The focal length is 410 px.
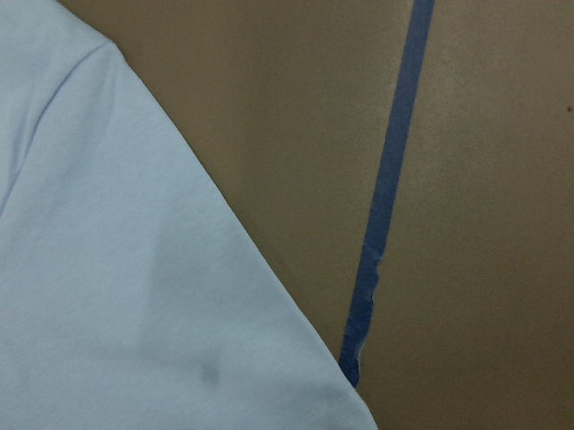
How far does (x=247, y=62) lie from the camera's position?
0.697 feet

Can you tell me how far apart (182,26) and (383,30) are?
10.5cm

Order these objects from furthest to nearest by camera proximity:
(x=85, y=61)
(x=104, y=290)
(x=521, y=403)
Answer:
1. (x=85, y=61)
2. (x=104, y=290)
3. (x=521, y=403)

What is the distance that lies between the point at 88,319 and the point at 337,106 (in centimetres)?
15.6

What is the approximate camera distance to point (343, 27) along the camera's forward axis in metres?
0.21

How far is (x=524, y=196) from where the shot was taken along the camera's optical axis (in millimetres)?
187

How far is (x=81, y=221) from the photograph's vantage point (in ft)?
0.67

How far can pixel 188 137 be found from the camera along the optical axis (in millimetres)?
208

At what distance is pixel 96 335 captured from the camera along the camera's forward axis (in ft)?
0.63

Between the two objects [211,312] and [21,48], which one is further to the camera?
[21,48]

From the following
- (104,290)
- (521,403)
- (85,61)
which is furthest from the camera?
(85,61)

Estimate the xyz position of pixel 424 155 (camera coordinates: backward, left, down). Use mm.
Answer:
(-194, -64, -27)

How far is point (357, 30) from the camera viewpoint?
0.690ft

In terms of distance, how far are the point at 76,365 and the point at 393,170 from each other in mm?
172

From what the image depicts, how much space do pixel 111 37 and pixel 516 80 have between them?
0.682ft

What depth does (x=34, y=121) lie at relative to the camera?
0.22 m

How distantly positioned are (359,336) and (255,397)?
53mm

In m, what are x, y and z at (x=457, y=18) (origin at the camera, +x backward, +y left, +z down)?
(-0.207, -0.085, -0.098)

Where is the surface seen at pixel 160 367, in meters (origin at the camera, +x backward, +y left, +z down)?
(-0.187, 0.057, 0.069)

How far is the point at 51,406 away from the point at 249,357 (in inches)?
3.69

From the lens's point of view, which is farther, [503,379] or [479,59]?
[479,59]

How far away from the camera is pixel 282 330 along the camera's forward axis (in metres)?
0.18

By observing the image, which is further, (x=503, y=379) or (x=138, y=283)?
(x=138, y=283)
